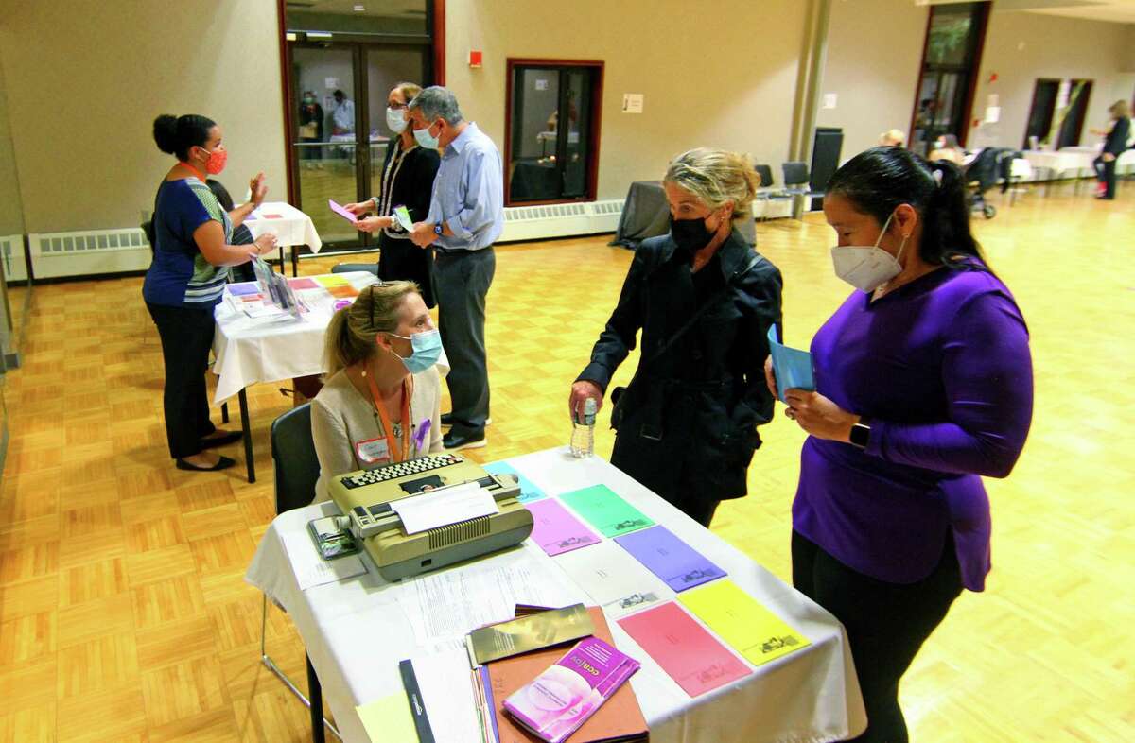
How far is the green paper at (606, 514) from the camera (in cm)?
203.7
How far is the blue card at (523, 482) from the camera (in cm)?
215.2
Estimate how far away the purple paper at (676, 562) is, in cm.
184.1
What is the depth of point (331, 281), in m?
4.348
